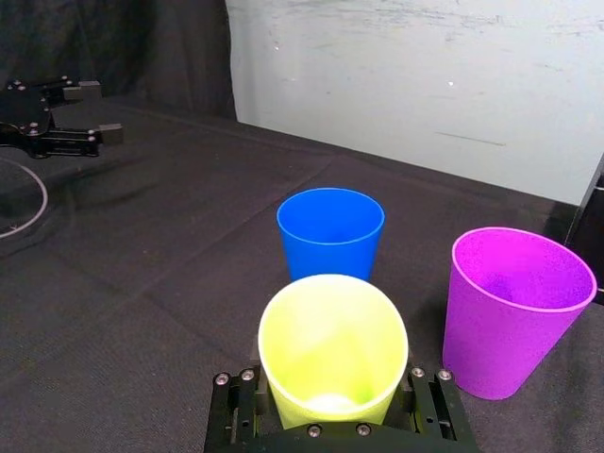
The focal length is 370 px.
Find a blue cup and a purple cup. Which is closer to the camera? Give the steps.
Blue cup: at (329, 236), depth ~ 26.9 cm
Purple cup: at (510, 312), depth ~ 16.0 cm
Comparison: 16.0 < 26.9
Closer: purple cup
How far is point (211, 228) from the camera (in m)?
0.359
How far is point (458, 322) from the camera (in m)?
0.191
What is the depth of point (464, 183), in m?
0.421
